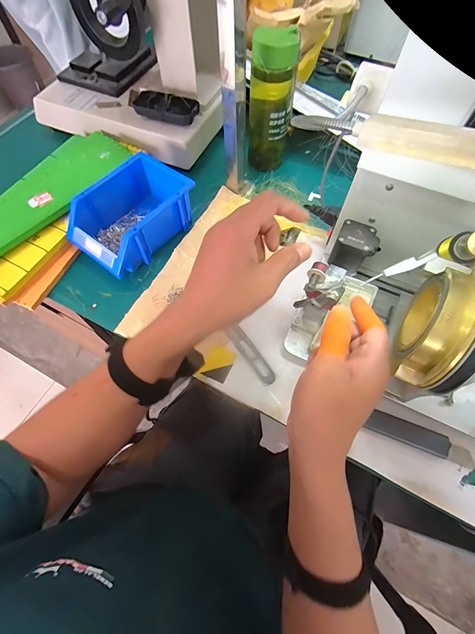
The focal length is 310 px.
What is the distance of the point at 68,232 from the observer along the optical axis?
47.8cm

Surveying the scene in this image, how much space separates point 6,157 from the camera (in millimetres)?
701

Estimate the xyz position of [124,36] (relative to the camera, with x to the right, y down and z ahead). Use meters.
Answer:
(-0.183, -0.454, 0.495)

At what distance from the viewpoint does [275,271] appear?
0.271 m

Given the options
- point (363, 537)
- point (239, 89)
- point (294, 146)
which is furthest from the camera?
point (294, 146)

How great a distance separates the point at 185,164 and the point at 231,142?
0.355 feet

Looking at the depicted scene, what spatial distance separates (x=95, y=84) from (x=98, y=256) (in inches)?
16.28

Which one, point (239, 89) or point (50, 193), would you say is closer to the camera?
point (239, 89)

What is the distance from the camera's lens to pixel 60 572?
0.232 meters

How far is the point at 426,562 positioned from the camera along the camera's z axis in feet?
2.840

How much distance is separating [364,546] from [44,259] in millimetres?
711

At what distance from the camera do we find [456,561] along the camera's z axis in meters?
0.874

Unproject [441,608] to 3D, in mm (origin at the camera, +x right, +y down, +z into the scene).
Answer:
(553, 790, 828)

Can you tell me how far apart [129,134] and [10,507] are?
0.602 m

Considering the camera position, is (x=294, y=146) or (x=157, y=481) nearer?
(x=157, y=481)

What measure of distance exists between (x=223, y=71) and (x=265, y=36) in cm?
10.0

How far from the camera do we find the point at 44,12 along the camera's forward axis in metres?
0.838

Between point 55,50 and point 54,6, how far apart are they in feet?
0.443

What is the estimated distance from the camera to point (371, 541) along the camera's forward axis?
53.8 centimetres

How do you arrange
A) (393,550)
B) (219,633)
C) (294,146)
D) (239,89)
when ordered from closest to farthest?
(219,633) → (239,89) → (294,146) → (393,550)

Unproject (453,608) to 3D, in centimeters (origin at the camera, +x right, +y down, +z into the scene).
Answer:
(58.0, 78.3, 82.0)

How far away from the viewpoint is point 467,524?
342 millimetres

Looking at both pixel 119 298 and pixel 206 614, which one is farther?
pixel 119 298
